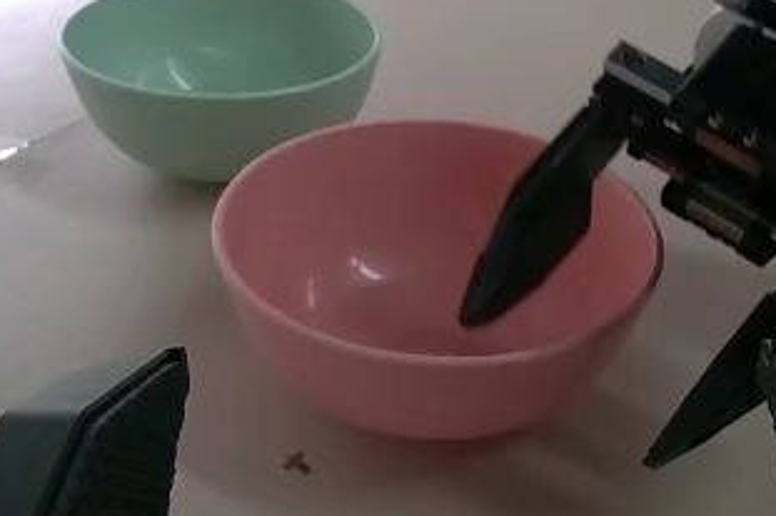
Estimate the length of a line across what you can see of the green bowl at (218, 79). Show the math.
Actual size ≈ 11.4 cm
Opposite edges: (73, 79), (370, 79)
Apparent size = 370 - 73 = 297 px
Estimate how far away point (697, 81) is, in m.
0.240
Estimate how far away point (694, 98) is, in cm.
23.9
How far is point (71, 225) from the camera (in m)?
0.394
